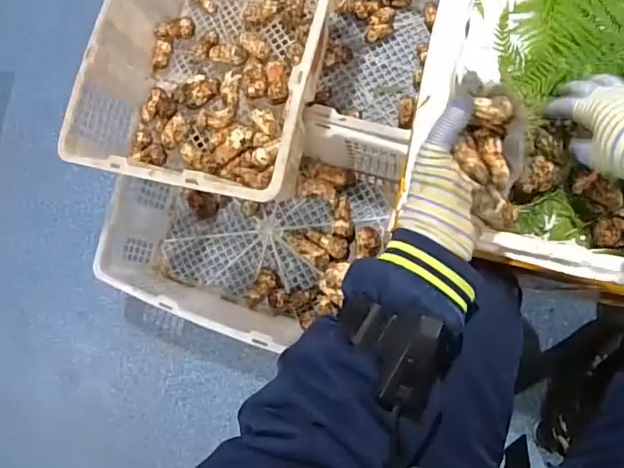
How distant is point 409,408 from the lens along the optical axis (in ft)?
1.248

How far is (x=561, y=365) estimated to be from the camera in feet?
3.032

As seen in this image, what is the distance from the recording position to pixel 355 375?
1.225 ft

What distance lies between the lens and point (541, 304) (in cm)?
89.8

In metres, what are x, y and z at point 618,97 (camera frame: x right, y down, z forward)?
(0.281, -0.124, 0.436)

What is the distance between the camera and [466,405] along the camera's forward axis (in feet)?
1.480

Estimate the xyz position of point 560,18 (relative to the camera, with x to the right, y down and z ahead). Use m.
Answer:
(0.286, -0.253, 0.556)

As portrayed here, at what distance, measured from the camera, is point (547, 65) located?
21.90 inches

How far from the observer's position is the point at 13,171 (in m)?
1.155

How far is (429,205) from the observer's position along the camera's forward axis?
17.13 inches

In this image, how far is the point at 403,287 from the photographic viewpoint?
400 millimetres

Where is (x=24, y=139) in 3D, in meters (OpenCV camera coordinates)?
(-0.704, -0.193, 1.171)
